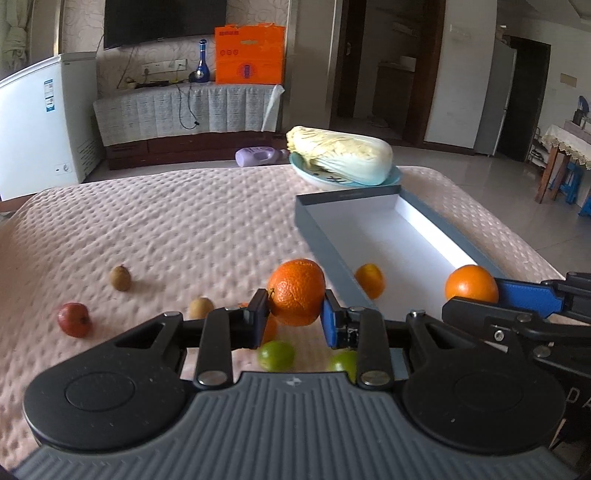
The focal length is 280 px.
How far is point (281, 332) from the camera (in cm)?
23.0
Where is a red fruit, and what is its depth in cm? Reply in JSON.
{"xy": [74, 319], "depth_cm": 17.9}
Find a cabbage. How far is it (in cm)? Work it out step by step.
Location: (340, 155)
Opposite edges: (334, 174), (343, 132)
Span in pixels = √((343 − 334)² + (174 − 132)²) = 43 px
Actual span ≈ 7.6 cm
Depth = focal length × actual span / span in pixels = 280 × 7.6 / 43 = 49.5 cm
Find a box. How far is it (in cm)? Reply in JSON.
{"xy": [325, 251], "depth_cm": 28.1}
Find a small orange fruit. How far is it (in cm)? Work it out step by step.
Location: (369, 279)
Opposite edges: (361, 265), (382, 294)
Span in pixels = √((382 − 361)² + (294 − 265)²) = 36 px
Actual span ≈ 3.5 cm
Depth = focal length × actual span / span in pixels = 280 × 3.5 / 36 = 27.2 cm
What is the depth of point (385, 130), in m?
2.829
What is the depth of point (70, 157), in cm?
121.7
